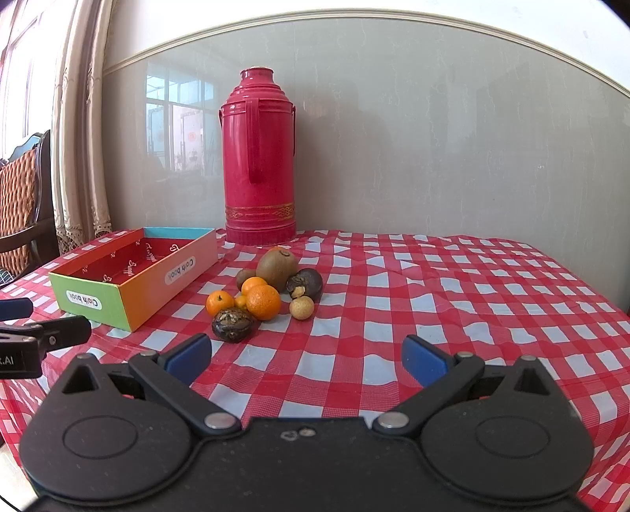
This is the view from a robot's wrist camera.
depth from camera for the kiwi at (277,268)
Use a full sentence. In this image, the depth of the kiwi at (277,268) is roughly 35.0 cm.
How far off is the red-and-white checked tablecloth at (453,299) from whoever took this picture? Use a full sentence. The red-and-white checked tablecloth at (453,299) lies at roughly 34.1 cm from the camera.
depth check: the spot at pixel (477,246) vs the small tan longan at (301,307), which is farther
Use a full sentence. From the camera's viewpoint, the farther of the spot at pixel (477,246) and the small tan longan at (301,307) is the spot at pixel (477,246).
I'm checking: the spot at pixel (89,401) further than 3.3 cm from the camera? Yes
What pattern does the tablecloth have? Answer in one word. Checked
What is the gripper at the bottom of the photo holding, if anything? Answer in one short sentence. The gripper is open and isn't holding anything.
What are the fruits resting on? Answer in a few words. A cloth-covered table
